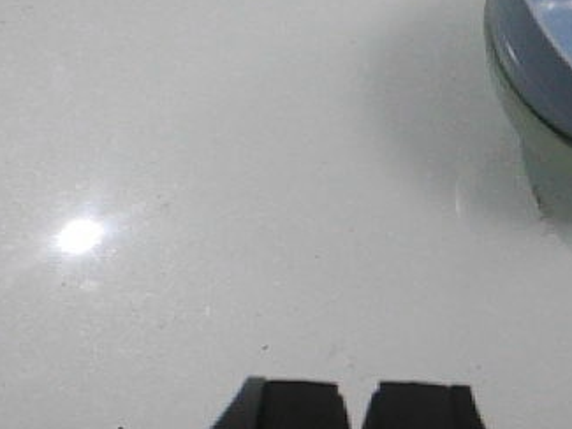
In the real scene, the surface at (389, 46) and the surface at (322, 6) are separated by 4 centimetres, point to point.
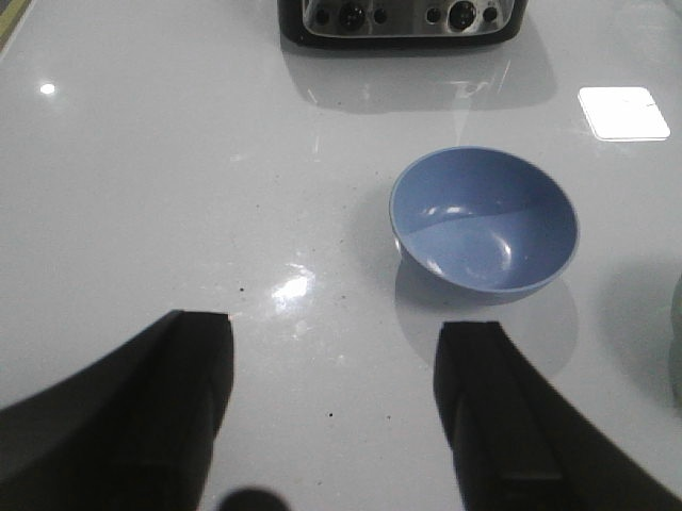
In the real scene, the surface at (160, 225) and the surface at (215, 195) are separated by 5 centimetres, point to point.
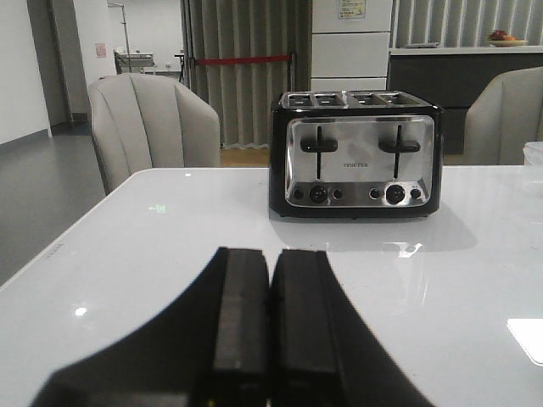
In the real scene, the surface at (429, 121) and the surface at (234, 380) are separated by 59 centimetres, point to point.
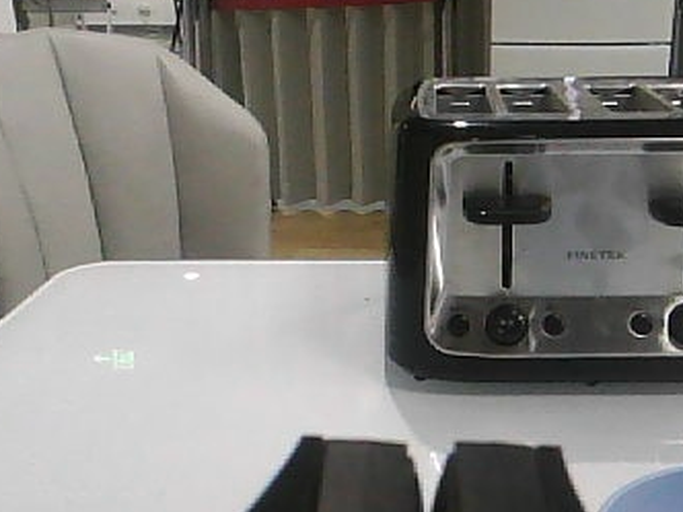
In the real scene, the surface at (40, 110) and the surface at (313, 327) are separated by 93 centimetres, point to point.
